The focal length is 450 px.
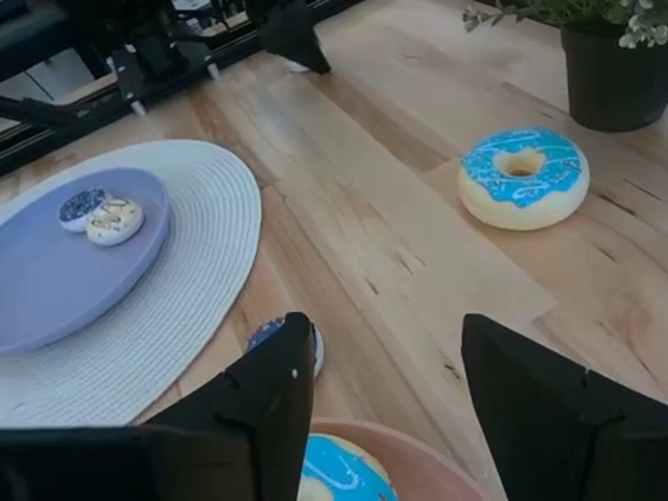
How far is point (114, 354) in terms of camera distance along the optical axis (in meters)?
0.32

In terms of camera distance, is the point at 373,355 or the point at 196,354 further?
the point at 196,354

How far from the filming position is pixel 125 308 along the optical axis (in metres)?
0.34

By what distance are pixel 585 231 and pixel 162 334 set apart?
0.934 ft

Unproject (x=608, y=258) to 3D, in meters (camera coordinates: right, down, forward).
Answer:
(0.160, 0.004, 0.258)

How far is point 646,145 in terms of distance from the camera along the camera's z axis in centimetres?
30.8

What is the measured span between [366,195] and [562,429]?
298 mm

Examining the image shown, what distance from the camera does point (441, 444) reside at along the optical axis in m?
0.22

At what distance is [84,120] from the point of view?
22.52 inches

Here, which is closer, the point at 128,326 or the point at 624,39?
the point at 624,39

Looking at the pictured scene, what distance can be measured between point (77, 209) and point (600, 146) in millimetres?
437

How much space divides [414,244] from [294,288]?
87 millimetres

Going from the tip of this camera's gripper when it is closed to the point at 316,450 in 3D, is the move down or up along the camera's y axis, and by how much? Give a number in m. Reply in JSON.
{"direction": "down", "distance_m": 0.068}

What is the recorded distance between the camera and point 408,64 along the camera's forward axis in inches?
18.69

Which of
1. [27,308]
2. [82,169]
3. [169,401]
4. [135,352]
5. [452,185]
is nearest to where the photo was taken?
[169,401]

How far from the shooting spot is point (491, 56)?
440 millimetres

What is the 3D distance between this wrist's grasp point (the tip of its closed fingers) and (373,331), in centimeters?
16.5

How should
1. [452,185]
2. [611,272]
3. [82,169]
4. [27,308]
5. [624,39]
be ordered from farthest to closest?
[82,169] > [27,308] > [452,185] > [611,272] > [624,39]

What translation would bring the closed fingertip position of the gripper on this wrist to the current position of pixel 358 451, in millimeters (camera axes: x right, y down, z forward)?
(-3, 68, 87)

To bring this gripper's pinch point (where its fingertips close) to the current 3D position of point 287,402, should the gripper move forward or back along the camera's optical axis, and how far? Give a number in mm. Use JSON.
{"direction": "back", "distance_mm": 32}

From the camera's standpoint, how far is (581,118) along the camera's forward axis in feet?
1.10

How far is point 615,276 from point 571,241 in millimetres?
34

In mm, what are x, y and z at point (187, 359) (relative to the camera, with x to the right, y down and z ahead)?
(-94, 70, 293)

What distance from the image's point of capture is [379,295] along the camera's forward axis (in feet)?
0.94

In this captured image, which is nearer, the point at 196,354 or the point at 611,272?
the point at 611,272

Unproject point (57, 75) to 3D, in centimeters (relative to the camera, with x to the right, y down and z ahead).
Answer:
(-51.7, -32.7, 85.8)

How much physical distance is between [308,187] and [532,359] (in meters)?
0.32
